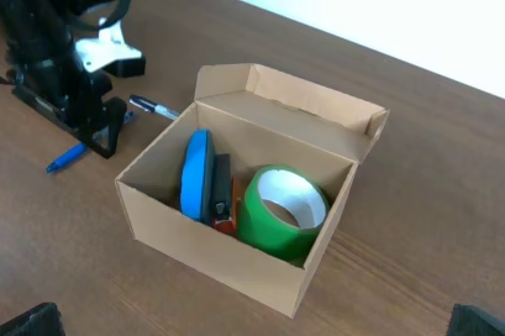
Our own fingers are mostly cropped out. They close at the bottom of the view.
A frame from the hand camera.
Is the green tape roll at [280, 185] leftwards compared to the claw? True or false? false
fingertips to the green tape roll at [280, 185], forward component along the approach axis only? About 32.3 centimeters along the axis.
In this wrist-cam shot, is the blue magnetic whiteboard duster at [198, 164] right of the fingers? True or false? false
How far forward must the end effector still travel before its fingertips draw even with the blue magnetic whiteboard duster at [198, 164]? About 30.8 centimeters along the axis.
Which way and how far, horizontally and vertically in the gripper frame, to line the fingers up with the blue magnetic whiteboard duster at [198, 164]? The gripper should go 6.5 centimeters left and 8.9 centimeters down.
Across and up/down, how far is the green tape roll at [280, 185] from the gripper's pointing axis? In the gripper's own frame, pointing the fingers straight at the green tape roll at [280, 185] calls for a shift of 2.1 centimeters right and 12.0 centimeters down.
